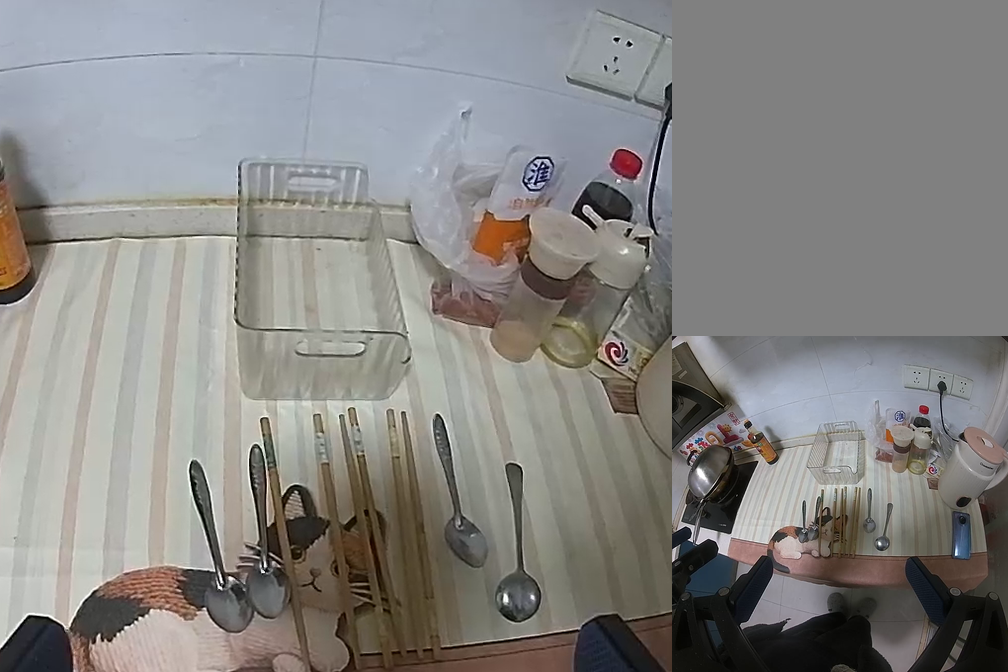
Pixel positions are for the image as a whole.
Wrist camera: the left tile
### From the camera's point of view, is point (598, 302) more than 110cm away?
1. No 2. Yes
1. No

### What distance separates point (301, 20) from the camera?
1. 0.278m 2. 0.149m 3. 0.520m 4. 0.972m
3. 0.520m

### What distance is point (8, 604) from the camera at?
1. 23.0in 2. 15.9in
2. 15.9in

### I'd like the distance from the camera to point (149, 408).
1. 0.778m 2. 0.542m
2. 0.542m

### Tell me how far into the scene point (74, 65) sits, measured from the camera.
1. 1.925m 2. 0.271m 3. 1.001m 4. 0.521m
4. 0.521m

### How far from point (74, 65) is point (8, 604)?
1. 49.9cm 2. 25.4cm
1. 49.9cm

